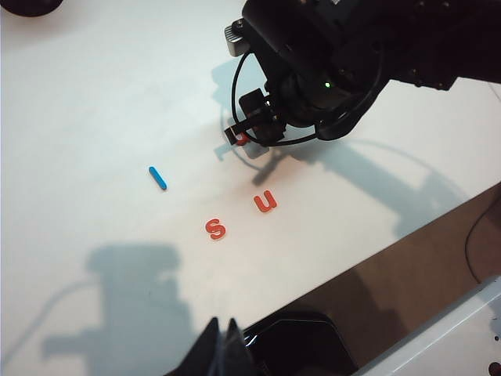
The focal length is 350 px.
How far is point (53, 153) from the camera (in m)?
0.414
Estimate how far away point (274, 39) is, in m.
0.263
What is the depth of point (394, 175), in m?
0.476
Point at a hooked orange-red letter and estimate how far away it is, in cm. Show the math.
Position in the image: (214, 229)
Edge pixels: (209, 220), (221, 236)
Span in pixels = √((221 − 209)² + (236 − 220)²) = 20 px
Physical span ≈ 2.4 cm
Depth = focal length × physical span ÷ span in pixels = 350 × 2.4 ÷ 20 = 42.0 cm
